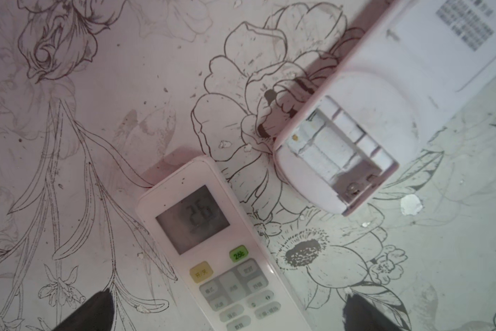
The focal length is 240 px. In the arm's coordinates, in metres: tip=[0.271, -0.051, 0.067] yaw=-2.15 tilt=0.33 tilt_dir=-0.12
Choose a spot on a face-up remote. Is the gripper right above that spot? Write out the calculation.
Face-up remote: at (223, 277)
Spot straight below the gripper: (236, 250)
Gap right in the image: about -0.007 m
Gap up in the image: about -0.018 m
Image right, in the arm's axes = (cos(yaw), sin(yaw)) = (cos(-2.15), sin(-2.15)) = (-0.547, -0.837)
Image up, in the arm's axes = (-sin(yaw), cos(yaw)) = (0.837, -0.547)
Move = gap right * image right + gap up * image up = -0.007 * (-0.547, -0.837) + (-0.018) * (0.837, -0.547) = (-0.011, 0.016) m
Goal = tip + move = (0.271, -0.051) + (-0.011, 0.016) = (0.260, -0.035) m
Length of the move = sqrt((-0.011)^2 + 0.016^2) = 0.019 m
Lined up (within 0.02 m)? 0.019 < 0.02, so yes
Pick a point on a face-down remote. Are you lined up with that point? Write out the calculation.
Face-down remote: at (396, 86)
Spot straight below the gripper: (236, 250)
Gap right in the image: about 0.075 m
Gap up in the image: about 0.083 m
Image right, in the arm's axes = (cos(yaw), sin(yaw)) = (cos(-2.15), sin(-2.15)) = (-0.547, -0.837)
Image up, in the arm's axes = (-sin(yaw), cos(yaw)) = (0.837, -0.547)
Move = gap right * image right + gap up * image up = 0.075 * (-0.547, -0.837) + 0.083 * (0.837, -0.547) = (0.028, -0.108) m
Goal = tip + move = (0.271, -0.051) + (0.028, -0.108) = (0.299, -0.159) m
Length of the move = sqrt(0.028^2 + (-0.108)^2) = 0.112 m
Lined up (within 0.02 m)? 0.112 >= 0.02, so no
